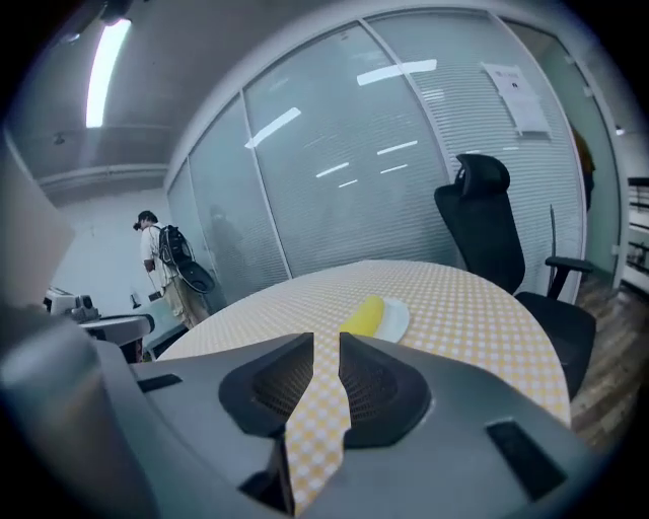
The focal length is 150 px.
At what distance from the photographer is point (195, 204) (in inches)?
54.73

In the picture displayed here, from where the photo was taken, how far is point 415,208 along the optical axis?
0.676 meters

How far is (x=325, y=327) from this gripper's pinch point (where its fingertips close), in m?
0.241

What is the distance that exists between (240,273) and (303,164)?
3.558 ft

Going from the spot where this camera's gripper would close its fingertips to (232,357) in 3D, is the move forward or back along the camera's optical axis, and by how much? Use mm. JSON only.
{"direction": "back", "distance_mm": 54}

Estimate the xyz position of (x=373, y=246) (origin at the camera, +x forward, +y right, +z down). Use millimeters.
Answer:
(813, 267, -64)

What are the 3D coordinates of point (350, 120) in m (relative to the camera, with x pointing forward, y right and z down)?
(0.653, 0.138, -0.743)

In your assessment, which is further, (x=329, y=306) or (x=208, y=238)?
(x=208, y=238)

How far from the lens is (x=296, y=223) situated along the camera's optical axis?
0.961m

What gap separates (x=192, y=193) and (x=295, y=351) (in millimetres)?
2156

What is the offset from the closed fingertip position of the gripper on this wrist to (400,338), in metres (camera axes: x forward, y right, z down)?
(0.122, 0.135, 0.082)

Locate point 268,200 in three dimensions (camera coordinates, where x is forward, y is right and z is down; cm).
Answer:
(99.3, -39.1, -40.6)

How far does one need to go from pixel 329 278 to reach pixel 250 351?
605 millimetres

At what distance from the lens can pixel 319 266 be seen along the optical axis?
981 millimetres

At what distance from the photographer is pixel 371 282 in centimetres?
49.3

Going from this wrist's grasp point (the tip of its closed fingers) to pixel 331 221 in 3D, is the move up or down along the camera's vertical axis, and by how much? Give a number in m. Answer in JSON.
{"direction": "up", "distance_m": 0.267}

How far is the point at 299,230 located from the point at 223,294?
1.346 metres

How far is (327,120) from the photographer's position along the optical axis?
69.5 cm

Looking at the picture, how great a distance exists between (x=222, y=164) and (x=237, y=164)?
0.227 meters

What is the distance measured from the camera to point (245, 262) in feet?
4.120

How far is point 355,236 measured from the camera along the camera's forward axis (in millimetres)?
838

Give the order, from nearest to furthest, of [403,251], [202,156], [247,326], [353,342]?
[353,342] → [247,326] → [403,251] → [202,156]

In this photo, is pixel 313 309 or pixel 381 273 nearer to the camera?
pixel 313 309

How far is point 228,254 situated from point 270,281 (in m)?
0.545

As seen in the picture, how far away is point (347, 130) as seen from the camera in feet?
2.224

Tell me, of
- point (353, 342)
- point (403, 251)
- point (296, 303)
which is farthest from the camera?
point (403, 251)

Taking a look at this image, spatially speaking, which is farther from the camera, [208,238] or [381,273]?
[208,238]
